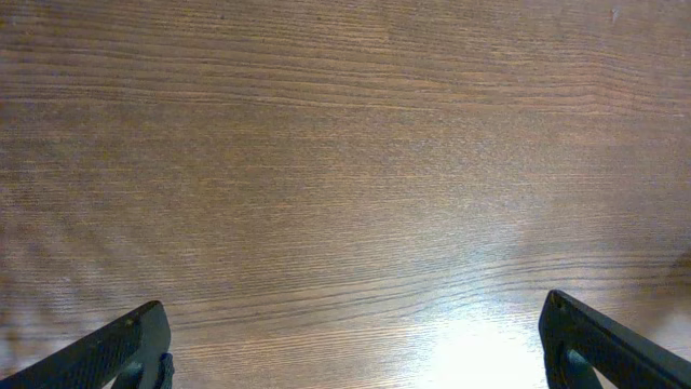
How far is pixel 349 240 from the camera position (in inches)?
10.91

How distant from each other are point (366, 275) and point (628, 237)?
26.0 centimetres

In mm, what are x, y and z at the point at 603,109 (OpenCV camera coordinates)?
(232, -77, 313)

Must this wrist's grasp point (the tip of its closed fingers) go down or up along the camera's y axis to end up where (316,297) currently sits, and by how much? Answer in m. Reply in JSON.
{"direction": "down", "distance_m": 0.047}

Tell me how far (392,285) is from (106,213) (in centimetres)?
21.8

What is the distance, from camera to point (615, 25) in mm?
308

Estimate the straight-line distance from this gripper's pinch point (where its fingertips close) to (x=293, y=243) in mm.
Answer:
178

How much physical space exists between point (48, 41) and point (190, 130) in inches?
3.98

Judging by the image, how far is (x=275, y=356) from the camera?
274 mm

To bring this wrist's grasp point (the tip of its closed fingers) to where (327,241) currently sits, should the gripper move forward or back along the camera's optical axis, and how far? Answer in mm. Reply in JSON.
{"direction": "forward", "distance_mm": 178}

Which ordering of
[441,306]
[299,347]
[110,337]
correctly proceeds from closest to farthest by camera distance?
1. [110,337]
2. [299,347]
3. [441,306]

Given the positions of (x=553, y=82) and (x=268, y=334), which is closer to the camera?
(x=268, y=334)

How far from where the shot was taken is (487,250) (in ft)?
0.99

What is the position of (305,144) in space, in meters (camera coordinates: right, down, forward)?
(-0.031, -0.038, 0.263)

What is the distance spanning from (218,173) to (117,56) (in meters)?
0.10

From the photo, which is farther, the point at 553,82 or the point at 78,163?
the point at 553,82

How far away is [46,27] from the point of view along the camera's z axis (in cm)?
22.3

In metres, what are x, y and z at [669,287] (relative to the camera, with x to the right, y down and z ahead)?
(0.325, 0.093, 0.348)

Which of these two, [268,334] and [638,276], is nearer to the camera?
[268,334]

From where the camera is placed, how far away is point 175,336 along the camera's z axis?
0.26 metres

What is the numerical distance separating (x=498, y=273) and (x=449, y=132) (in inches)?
5.19

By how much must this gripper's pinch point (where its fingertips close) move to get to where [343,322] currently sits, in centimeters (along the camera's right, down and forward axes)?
(-0.1, 6.9, 18.7)

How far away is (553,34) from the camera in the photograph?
29.7 cm

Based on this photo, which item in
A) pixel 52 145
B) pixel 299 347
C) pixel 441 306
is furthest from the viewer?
pixel 441 306

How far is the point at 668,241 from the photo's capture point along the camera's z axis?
1.123ft

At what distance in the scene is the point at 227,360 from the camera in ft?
0.87

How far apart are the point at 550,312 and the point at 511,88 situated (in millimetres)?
259
